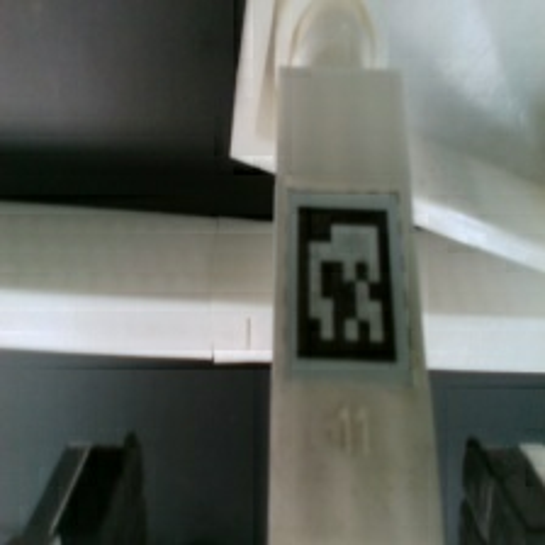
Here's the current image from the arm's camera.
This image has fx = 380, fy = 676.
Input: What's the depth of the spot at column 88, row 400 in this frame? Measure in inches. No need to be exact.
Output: Roughly 9 in from the viewpoint.
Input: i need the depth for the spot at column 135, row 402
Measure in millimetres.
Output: 228 mm from the camera.
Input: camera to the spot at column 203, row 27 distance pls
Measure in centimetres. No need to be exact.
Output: 14 cm, roughly.
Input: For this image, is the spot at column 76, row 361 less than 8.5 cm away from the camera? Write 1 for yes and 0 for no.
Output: 0
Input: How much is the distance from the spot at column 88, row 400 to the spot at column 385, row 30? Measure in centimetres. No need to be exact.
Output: About 20 cm apart.
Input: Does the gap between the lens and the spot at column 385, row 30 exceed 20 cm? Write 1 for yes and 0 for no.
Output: 0
